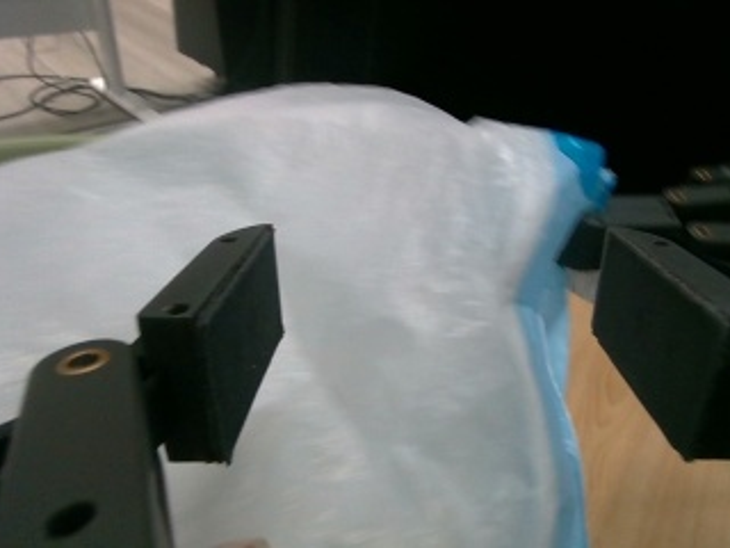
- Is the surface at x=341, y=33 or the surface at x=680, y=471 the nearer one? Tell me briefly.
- The nearer one is the surface at x=680, y=471.
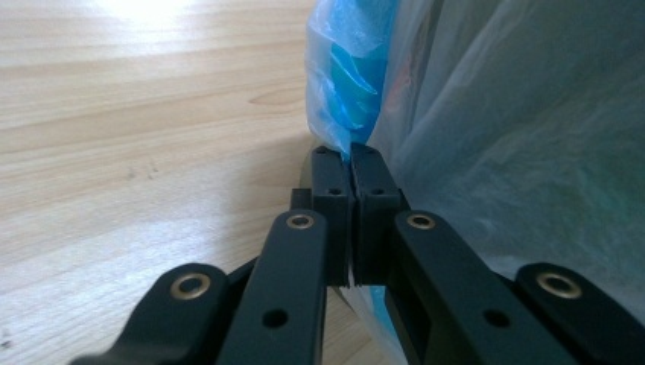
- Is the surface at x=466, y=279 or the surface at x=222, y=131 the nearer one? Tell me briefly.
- The nearer one is the surface at x=466, y=279.
